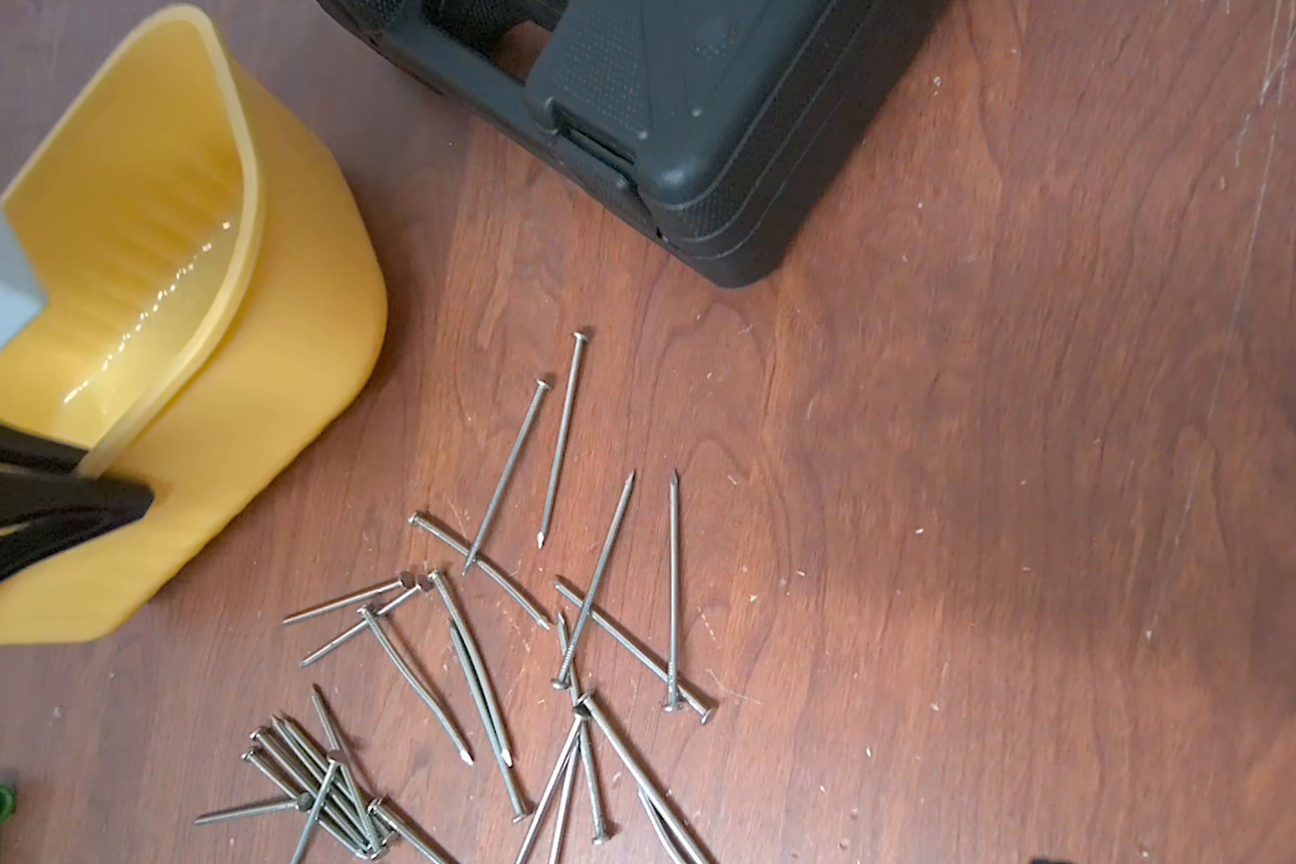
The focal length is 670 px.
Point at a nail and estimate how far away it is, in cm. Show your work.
Pixel: (537, 381)
Opposite edges: (466, 572), (544, 380)
Span in pixels = sqrt((544 - 466)**2 + (572 - 380)**2) = 207 px
True span ~ 7.2 cm
Distance = focal length * true span / span in pixels = 670 * 7.2 / 207 = 23.3 cm
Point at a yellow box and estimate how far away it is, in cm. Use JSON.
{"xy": [198, 348], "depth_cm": 21.0}
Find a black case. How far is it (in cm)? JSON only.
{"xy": [723, 62], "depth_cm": 16.5}
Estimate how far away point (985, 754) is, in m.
0.187
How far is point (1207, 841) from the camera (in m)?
0.168
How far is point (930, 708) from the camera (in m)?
0.193
